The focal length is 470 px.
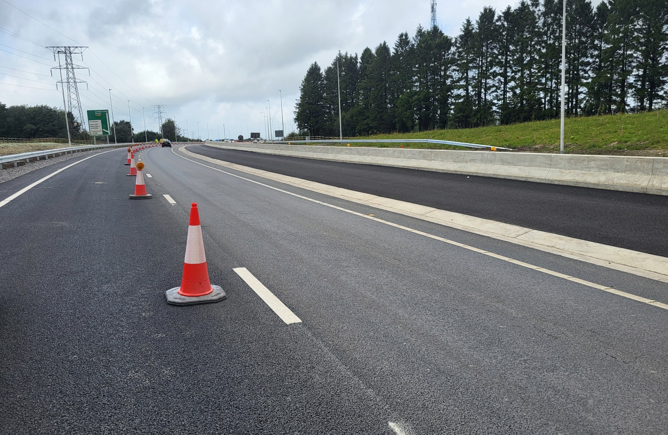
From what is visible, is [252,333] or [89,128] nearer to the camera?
[252,333]

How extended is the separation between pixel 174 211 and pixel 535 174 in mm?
10653

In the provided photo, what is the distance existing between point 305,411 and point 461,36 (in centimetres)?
8088

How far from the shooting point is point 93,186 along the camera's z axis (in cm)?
1579

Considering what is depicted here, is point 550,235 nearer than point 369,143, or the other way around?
point 550,235

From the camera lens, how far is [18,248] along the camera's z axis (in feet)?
23.3

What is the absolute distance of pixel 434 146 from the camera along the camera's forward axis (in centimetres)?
3547

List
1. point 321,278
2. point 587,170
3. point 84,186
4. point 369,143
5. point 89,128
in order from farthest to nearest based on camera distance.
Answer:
point 89,128, point 369,143, point 84,186, point 587,170, point 321,278

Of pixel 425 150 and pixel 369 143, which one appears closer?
pixel 425 150

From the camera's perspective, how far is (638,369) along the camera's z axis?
339cm

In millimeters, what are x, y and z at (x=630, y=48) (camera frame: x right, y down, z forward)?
(34345, -19566, 54031)

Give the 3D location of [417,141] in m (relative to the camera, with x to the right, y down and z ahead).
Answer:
(6.02, -5.46, 33.59)

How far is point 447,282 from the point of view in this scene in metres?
5.59

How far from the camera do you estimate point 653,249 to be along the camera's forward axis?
22.6 ft

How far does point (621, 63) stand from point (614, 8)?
23.5 ft

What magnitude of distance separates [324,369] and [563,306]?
271cm

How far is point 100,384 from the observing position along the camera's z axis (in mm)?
3217

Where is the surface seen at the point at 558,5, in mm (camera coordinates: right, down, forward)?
(29774, -28233, 62000)

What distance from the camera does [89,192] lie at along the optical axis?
14.1m

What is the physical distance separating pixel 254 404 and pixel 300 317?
151 cm

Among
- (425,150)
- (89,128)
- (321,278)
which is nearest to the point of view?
(321,278)

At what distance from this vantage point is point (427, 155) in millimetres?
20234

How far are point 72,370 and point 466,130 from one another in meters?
42.7
